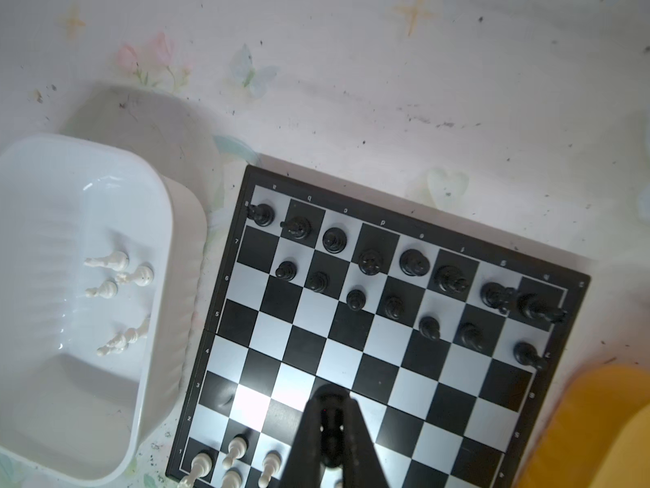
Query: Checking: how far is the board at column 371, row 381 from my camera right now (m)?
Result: 0.222m.
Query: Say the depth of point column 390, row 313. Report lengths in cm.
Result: 21.4cm.
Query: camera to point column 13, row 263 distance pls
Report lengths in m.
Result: 0.243m.
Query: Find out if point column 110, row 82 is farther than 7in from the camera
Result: Yep.
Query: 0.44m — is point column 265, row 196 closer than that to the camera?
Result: Yep.
